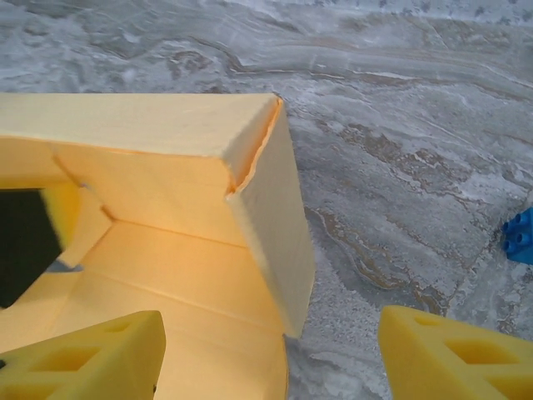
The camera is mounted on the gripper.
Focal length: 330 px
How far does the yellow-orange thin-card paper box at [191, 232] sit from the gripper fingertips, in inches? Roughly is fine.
4
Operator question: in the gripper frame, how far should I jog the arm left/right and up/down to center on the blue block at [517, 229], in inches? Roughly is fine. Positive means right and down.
[7, 2]
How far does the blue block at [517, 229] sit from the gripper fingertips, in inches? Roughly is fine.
10
